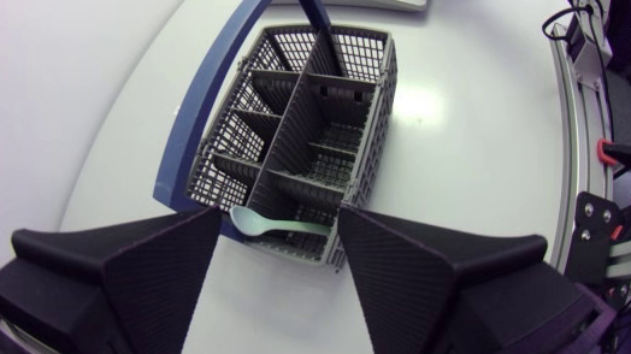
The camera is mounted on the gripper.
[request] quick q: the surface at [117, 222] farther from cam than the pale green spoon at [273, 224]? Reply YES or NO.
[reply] YES
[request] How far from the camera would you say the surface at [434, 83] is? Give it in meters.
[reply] Approx. 0.329 m
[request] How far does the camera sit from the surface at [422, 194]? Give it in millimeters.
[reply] Approx. 295 mm
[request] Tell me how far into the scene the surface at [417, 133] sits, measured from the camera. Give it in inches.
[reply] Approx. 12.5 in
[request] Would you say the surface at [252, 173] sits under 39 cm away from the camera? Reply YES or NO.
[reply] YES
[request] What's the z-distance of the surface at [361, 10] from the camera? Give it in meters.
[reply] Approx. 0.399 m
